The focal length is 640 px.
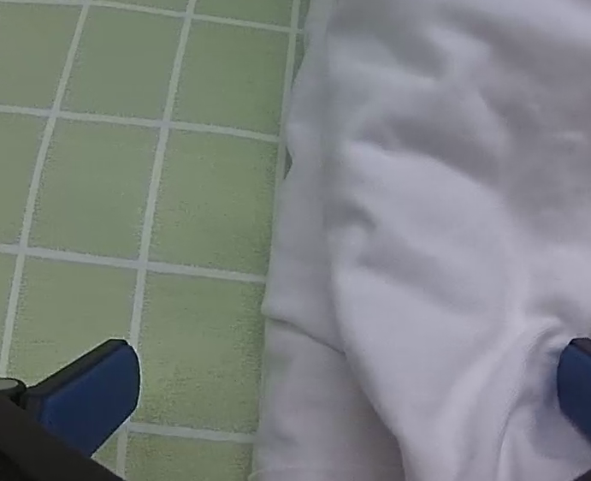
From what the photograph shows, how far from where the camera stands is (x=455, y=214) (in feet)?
0.46

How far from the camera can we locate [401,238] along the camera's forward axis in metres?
0.14

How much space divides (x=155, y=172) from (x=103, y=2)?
2.86 inches

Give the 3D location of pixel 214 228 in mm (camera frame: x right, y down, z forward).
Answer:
(-24, -4, 190)

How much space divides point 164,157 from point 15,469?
132 millimetres

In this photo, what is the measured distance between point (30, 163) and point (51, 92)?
26 mm

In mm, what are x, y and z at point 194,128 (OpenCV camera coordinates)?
(-32, -35, 200)

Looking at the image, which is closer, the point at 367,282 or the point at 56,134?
the point at 367,282

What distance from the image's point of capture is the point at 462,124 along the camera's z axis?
0.461ft

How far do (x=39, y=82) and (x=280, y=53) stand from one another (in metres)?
0.08

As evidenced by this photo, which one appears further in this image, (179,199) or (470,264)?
(179,199)

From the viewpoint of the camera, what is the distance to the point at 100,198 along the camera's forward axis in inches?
7.40

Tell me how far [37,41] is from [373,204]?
13.9 centimetres

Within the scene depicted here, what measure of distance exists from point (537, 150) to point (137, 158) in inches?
4.66

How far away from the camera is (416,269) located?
13.8 centimetres

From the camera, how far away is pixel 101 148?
194 millimetres

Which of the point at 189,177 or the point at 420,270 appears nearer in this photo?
the point at 420,270

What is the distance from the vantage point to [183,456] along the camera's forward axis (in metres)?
0.17

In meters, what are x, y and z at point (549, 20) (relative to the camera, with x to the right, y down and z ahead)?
(0.060, -0.052, 0.138)

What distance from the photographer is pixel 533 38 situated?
5.42 inches

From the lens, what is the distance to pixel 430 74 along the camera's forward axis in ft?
0.47
